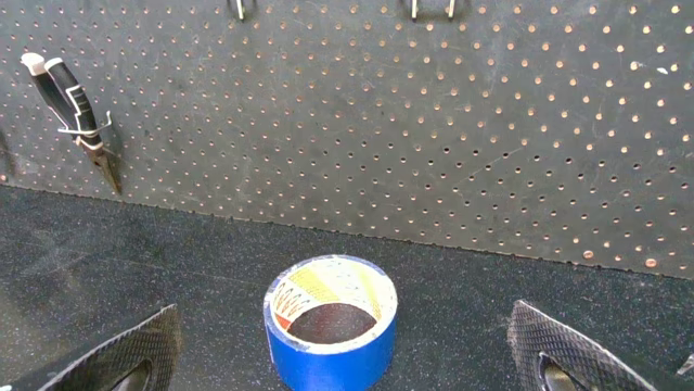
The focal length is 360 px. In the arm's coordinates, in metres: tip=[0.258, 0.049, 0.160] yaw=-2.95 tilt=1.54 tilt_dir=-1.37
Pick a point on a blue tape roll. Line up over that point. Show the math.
Blue tape roll: pixel (331, 319)
Where the gripper would land: below the picture
Offset right in the picture ≈ -0.015 m
Offset up in the picture ≈ 0.130 m
Picture right, in the arm's axes = (cos(yaw), sin(yaw)) = (cos(-2.95), sin(-2.95)) = (-0.982, -0.190)
Picture up, in the arm's axes = (-sin(yaw), cos(yaw)) = (0.190, -0.982)
Move = offset right × picture right + offset up × picture up = -0.015 × (-0.982, -0.190) + 0.130 × (0.190, -0.982) = (0.039, -0.125) m
Goal = tip + move = (0.258, 0.049) + (0.039, -0.125) = (0.297, -0.076) m
Distance to move = √(0.039² + (-0.125)²) = 0.131 m
Lined up already (within 0.02 m)? 0.131 ≥ 0.02, so no
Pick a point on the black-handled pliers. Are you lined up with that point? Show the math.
Black-handled pliers: pixel (76, 109)
Where the gripper would land: below the picture
Offset right in the picture ≈ -0.280 m
Offset up in the picture ≈ 0.277 m
Picture right, in the arm's axes = (cos(yaw), sin(yaw)) = (cos(-2.95), sin(-2.95)) = (-0.982, -0.190)
Picture up, in the arm's axes = (-sin(yaw), cos(yaw)) = (0.190, -0.982)
Move = offset right × picture right + offset up × picture up = -0.280 × (-0.982, -0.190) + 0.277 × (0.190, -0.982) = (0.328, -0.219) m
Goal = tip + move = (0.258, 0.049) + (0.328, -0.219) = (0.586, -0.170) m
Distance to move = √(0.328² + (-0.219)²) = 0.394 m
Lined up (within 0.02 m)? 0.394 ≥ 0.02, so no
